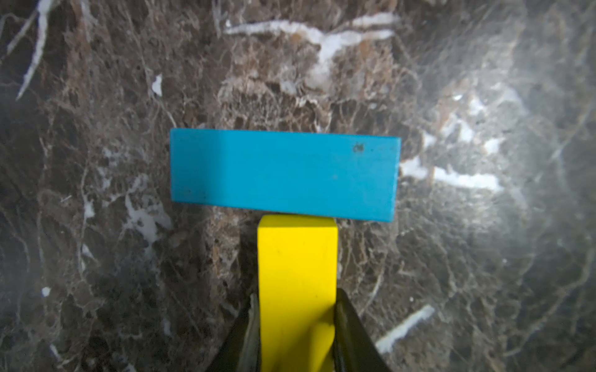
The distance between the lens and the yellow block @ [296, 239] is 76 millimeters.
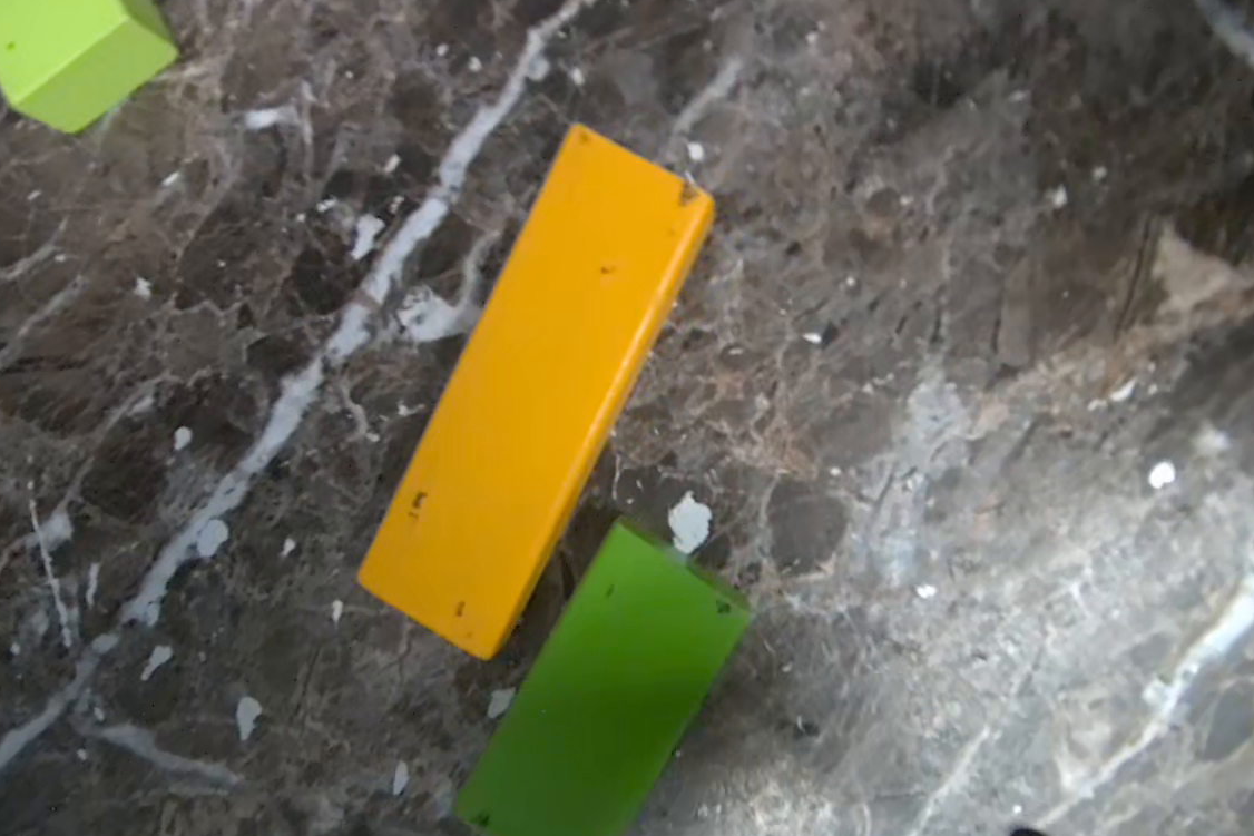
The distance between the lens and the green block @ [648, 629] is 136 millimeters.
